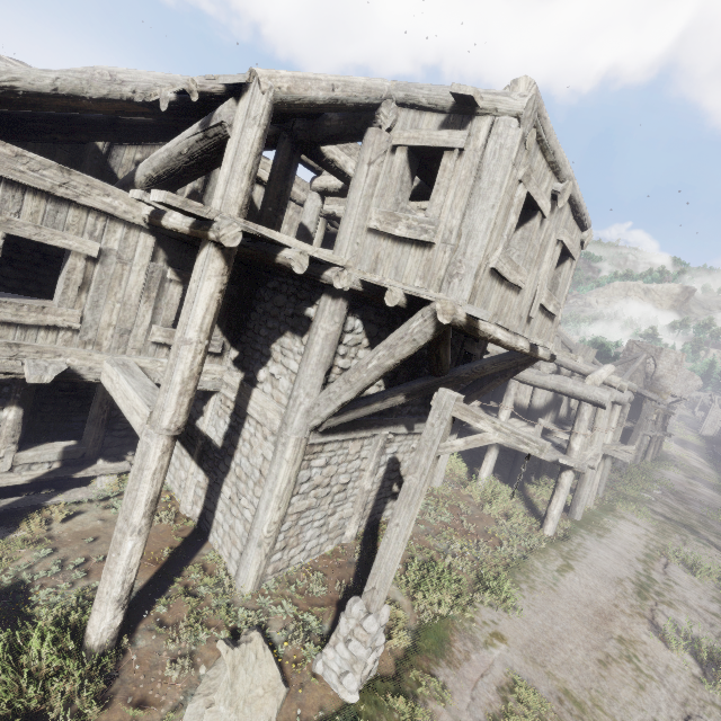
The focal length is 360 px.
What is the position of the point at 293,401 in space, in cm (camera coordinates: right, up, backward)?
(-118, -72, -635)

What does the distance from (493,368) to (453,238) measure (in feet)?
12.3

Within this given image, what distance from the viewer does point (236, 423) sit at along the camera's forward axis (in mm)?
7484

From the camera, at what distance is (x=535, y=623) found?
7.42m

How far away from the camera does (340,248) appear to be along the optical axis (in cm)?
602

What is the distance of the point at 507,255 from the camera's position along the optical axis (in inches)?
208

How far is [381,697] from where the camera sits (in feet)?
17.4

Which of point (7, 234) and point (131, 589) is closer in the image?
point (131, 589)

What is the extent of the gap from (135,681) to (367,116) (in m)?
9.06

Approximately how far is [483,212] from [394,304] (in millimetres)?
1682

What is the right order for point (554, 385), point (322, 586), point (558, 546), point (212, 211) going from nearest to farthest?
point (212, 211) < point (322, 586) < point (558, 546) < point (554, 385)

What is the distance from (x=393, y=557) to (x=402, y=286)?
3.99 meters

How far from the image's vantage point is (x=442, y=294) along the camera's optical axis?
4.88m

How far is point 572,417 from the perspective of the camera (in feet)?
61.1

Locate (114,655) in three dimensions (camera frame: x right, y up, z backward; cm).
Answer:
(-346, -414, -506)

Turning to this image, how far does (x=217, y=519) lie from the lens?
7.57 m

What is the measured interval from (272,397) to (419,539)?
573cm

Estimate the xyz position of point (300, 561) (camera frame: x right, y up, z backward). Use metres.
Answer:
(-1.26, -4.20, -7.53)

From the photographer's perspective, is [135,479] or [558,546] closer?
[135,479]

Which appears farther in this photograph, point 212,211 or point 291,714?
point 291,714

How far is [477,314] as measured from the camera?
4707 millimetres

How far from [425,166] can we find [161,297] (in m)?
5.45

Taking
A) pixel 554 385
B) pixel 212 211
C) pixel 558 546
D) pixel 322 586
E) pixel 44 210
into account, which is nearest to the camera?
pixel 212 211
